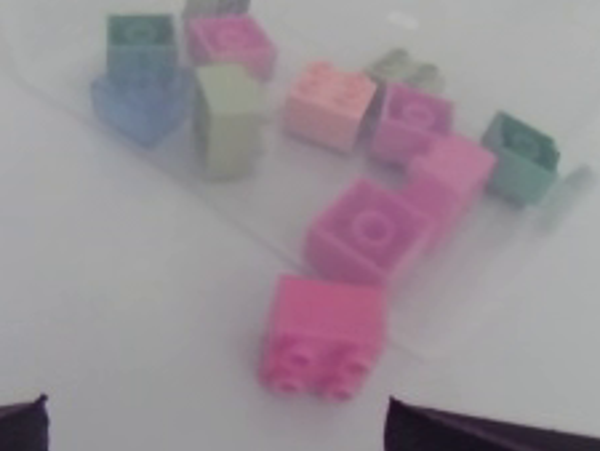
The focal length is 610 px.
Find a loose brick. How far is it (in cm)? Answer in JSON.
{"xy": [324, 332], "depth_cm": 16.1}
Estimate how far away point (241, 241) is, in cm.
21.9
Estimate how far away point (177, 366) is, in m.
0.18
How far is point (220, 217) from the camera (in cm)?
22.5
